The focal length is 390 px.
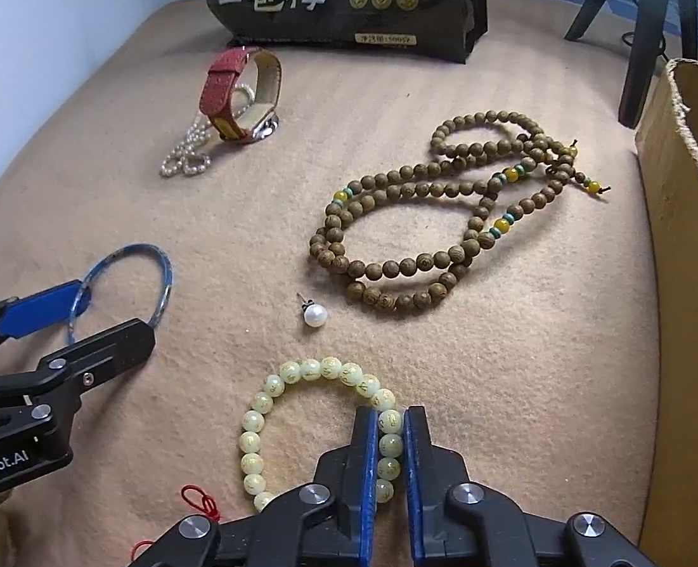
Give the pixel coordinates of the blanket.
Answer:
(82, 106)

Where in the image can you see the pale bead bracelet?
(297, 397)

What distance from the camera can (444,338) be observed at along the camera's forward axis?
0.135 meters

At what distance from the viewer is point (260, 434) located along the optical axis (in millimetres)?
129

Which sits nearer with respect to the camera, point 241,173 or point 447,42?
point 241,173

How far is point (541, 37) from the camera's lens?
0.825ft

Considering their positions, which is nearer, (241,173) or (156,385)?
(156,385)

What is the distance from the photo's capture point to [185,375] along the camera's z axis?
0.481 ft

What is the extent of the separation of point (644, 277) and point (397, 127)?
0.146 metres

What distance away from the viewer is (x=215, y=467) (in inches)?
4.93

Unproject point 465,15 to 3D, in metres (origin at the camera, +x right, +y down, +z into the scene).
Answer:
(0.071, -0.182, 0.208)

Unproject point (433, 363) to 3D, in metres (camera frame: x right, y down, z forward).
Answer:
(0.029, 0.028, 0.131)

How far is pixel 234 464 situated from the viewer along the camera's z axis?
125 mm

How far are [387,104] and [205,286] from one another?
0.145m

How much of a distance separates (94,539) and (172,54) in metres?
0.434

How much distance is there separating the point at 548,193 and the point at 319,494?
139mm

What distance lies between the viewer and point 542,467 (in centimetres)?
10.5

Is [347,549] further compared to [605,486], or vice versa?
[605,486]

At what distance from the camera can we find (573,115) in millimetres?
192
